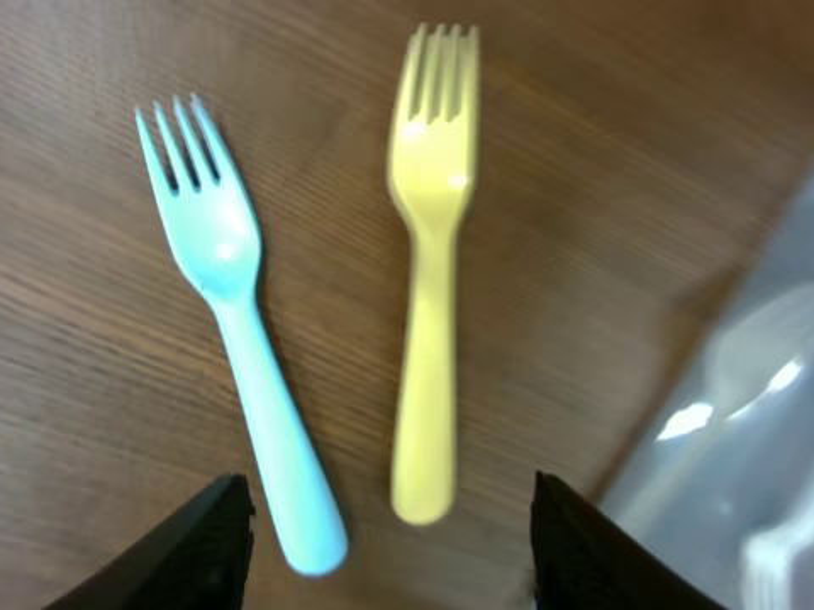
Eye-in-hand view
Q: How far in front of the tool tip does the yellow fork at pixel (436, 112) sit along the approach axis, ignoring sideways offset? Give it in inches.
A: about 4.3 inches
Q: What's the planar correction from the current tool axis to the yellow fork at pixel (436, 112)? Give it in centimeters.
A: 1.3 centimeters to the right and 5.1 centimeters up
